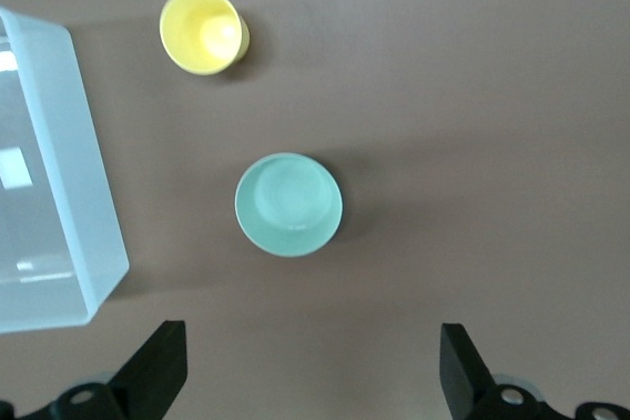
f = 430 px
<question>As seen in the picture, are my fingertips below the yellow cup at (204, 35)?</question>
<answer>yes</answer>
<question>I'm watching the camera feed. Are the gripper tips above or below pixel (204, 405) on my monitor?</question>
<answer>above</answer>
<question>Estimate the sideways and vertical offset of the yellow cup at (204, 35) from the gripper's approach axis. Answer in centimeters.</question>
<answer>14.2 centimeters to the left and 17.9 centimeters up</answer>
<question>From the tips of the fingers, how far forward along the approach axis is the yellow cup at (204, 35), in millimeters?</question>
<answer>321 millimeters</answer>
